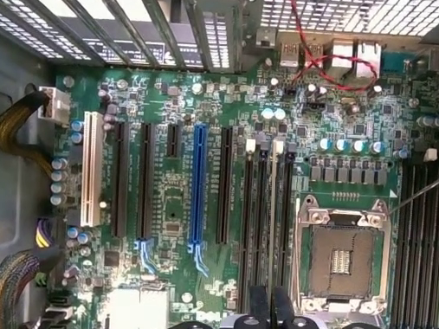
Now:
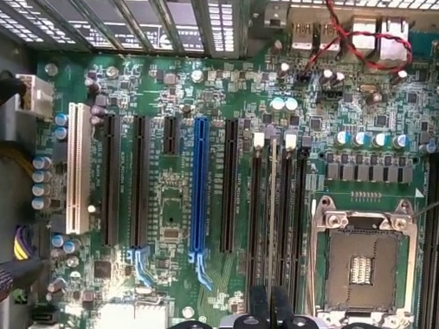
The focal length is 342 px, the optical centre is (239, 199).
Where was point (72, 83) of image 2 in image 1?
[86, 94]
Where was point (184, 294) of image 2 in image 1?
[184, 281]
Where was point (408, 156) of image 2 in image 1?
[383, 160]
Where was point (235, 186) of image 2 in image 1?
[230, 186]
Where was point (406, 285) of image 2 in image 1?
[381, 275]
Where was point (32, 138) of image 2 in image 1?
[51, 141]
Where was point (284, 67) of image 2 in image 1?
[273, 82]
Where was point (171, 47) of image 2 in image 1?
[174, 62]
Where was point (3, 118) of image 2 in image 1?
[27, 124]
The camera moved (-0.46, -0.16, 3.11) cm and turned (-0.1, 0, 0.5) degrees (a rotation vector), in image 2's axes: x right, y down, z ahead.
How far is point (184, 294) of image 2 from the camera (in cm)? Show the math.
Same point in image 1: (184, 281)
Lens distortion: small
With the camera's turn undone = (184, 281) rotated by (0.1, 0, -0.5) degrees = (185, 281)
Parallax in y = 281 - 294 = -13 px
Pixels from centre = 281 - 199 = 82 px
Depth = (focal length * move down - pixels from centre * move ahead) / parallax = (342 * (-0.16) - 82 * 3.11) / (-13) = (-54.72 - 255.02) / (-13) = -309.74 / (-13) = 23.8 cm
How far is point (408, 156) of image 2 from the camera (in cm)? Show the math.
Same point in image 1: (383, 160)
Lens distortion: small
With the camera's turn undone = (383, 160) rotated by (0.1, 0, -0.5) degrees = (383, 158)
Parallax in x = 383 - 408 = -25 px
Pixels from centre = 383 - 239 = 144 px
Depth = (focal length * move right - pixels from centre * move ahead) / parallax = (342 * (-0.46) - 144 * 3.11) / (-25) = (-157.32 - 447.84) / (-25) = -605.16 / (-25) = 24.2 cm
